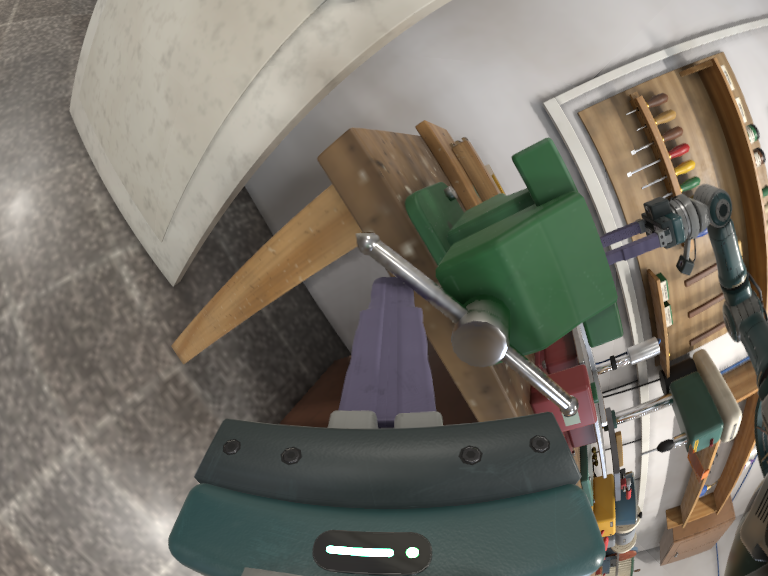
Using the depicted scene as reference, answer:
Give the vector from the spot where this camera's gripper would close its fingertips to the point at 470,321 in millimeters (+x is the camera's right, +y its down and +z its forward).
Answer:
(36, 15, -33)

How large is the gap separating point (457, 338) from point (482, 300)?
0.025m

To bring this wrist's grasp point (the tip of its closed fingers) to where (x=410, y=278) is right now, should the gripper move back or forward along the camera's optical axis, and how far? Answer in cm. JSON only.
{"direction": "back", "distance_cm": 2.2}

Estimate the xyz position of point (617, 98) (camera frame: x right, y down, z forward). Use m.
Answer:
(0.634, -0.515, 0.504)

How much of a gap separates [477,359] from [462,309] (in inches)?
1.05

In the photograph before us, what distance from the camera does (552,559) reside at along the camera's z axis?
0.027 m

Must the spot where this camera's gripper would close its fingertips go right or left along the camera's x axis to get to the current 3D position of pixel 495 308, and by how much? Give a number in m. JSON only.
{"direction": "right", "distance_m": 0.051}

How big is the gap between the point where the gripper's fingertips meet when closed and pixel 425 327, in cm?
12.8

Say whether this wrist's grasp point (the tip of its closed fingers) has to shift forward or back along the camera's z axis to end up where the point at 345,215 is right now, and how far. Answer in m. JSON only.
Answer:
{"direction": "forward", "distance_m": 0.130}

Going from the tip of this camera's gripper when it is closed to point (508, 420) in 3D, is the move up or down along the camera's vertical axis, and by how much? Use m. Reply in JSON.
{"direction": "down", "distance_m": 0.028}

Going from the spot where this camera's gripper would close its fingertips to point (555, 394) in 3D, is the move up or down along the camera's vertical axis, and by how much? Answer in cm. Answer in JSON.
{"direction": "down", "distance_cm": 5.8}

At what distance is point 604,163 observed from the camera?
0.605m

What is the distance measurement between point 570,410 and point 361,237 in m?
0.153

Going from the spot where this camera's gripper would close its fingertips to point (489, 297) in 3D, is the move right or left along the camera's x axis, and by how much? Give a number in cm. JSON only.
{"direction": "right", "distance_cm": 5.1}

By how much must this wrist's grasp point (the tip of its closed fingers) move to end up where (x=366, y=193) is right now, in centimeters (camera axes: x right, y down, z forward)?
(-2.1, -8.4, 8.3)

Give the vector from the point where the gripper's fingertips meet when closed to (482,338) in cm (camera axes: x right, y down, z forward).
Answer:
(4.2, 2.3, -3.3)

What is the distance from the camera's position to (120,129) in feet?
1.595

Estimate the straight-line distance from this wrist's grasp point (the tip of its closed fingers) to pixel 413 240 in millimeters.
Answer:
96

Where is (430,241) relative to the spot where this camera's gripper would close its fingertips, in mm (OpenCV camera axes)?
(33, -40, 73)

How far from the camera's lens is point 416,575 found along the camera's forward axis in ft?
0.096
